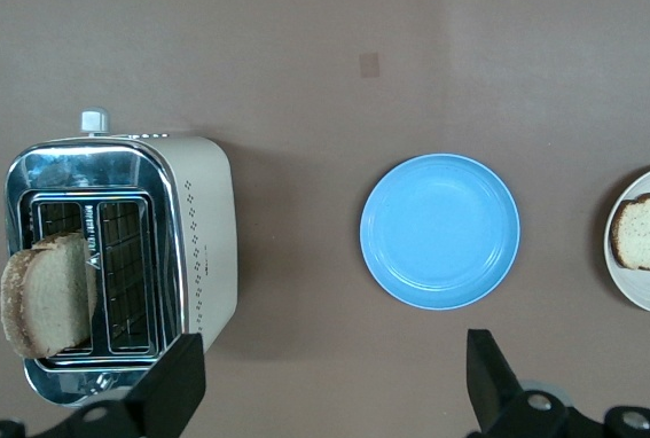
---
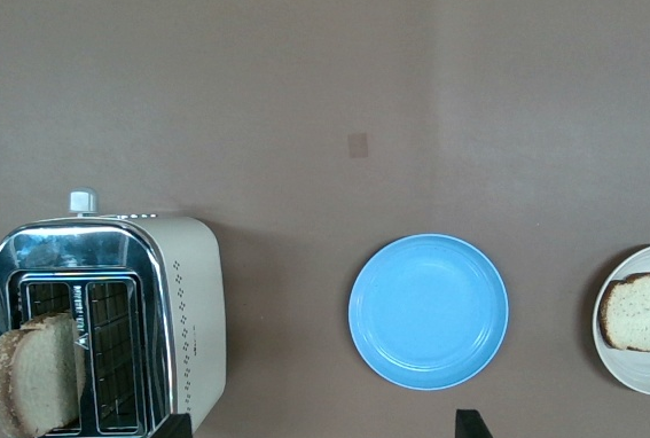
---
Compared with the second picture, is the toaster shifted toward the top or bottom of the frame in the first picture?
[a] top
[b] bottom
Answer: [a]
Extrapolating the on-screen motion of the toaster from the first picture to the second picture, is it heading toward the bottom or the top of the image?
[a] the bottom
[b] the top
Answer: [a]
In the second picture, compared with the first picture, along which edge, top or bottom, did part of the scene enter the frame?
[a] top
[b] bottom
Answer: [a]
